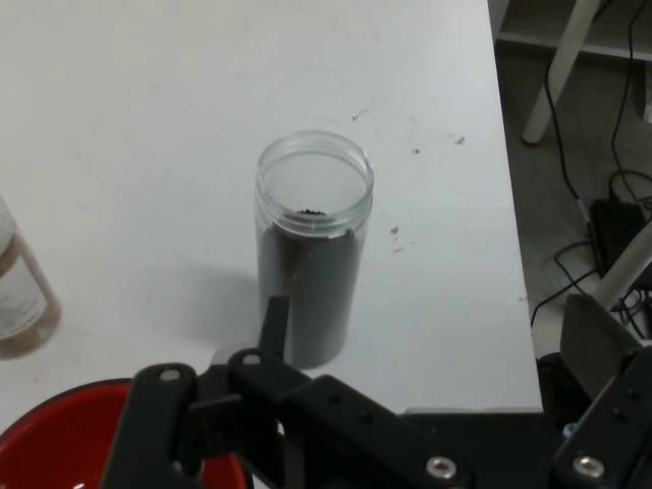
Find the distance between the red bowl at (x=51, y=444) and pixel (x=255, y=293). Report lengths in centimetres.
Roughly 17.5 cm
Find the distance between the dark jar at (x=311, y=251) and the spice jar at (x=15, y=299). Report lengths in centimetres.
Roughly 20.2 cm
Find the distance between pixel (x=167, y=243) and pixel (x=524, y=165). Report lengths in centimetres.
Roughly 102.1 cm
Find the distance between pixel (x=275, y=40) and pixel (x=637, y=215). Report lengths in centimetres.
Roughly 88.3 cm
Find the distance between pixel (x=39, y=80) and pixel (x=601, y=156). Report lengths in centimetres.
Roughly 114.9 cm
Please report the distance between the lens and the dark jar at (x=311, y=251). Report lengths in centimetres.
Roughly 32.7 cm
